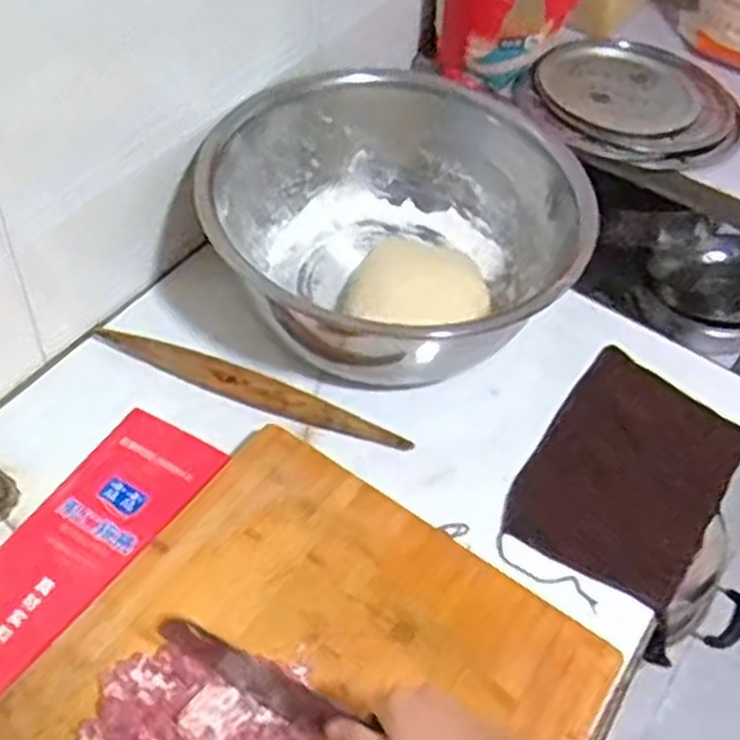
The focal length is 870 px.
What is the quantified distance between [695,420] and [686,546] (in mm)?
143

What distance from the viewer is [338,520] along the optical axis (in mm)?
766

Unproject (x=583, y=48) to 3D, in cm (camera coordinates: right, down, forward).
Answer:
(30.0, -45.4, 125.2)

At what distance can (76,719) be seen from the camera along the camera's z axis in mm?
639

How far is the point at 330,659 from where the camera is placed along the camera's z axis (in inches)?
27.03

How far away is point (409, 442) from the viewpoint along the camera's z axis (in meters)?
0.847

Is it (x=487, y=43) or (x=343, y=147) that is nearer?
(x=343, y=147)

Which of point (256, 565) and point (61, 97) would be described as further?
point (61, 97)

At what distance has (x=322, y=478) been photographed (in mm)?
788

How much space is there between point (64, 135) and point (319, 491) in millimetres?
824

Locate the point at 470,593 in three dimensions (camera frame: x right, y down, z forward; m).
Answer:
(0.083, 0.186, 0.727)

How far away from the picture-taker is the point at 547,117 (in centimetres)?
116.0

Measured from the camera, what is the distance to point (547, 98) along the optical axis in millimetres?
1176

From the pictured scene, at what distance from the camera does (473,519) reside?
80.2cm

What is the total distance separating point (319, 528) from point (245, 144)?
0.421 metres

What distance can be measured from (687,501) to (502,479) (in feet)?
0.619

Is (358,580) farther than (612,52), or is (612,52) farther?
(612,52)

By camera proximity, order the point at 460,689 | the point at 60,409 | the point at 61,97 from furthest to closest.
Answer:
1. the point at 61,97
2. the point at 60,409
3. the point at 460,689

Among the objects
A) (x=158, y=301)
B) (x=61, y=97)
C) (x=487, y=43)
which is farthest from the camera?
(x=61, y=97)

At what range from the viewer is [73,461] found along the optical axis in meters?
0.805

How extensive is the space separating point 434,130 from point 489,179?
8.5 centimetres

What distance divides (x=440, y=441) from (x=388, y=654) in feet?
0.753

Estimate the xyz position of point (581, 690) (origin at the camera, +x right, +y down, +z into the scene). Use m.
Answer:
(0.164, 0.249, 0.685)
